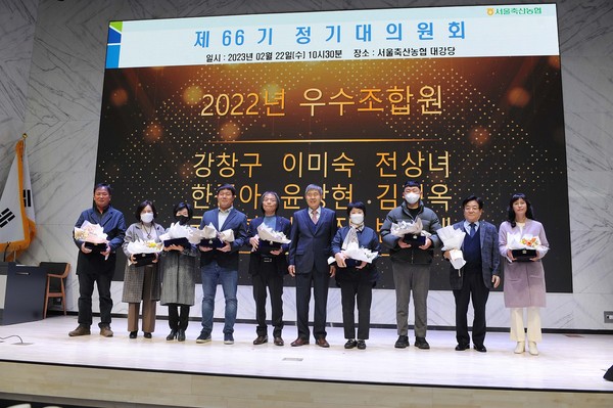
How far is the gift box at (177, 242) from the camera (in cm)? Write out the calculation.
Edges: (163, 242), (191, 244)
True span ≈ 30.5 cm
Span in pixels = √((191 − 163)² + (244 − 242)²) = 28 px
Focal length ≈ 480 px
Depth = focal length × true span ÷ span in pixels = 480 × 30.5 ÷ 28 = 522.9 cm
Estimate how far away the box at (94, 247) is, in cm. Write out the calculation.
Edges: (84, 246), (107, 247)
True span ≈ 25.1 cm
Span in pixels = √((107 − 84)² + (247 − 246)²) = 23 px
Depth = focal length × true span ÷ span in pixels = 480 × 25.1 ÷ 23 = 523.8 cm
